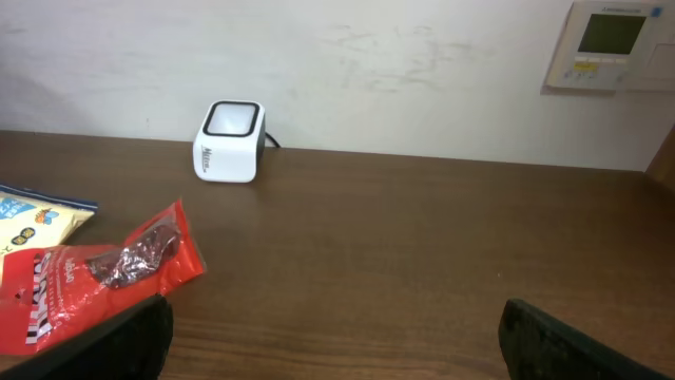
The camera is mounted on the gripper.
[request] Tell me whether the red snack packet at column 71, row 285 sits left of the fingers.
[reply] Yes
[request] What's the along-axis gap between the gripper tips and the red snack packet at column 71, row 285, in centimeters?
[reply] Approximately 14 centimeters
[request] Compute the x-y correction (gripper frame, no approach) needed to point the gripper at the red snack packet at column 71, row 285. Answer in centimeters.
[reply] 21 centimeters to the left, 11 centimeters down
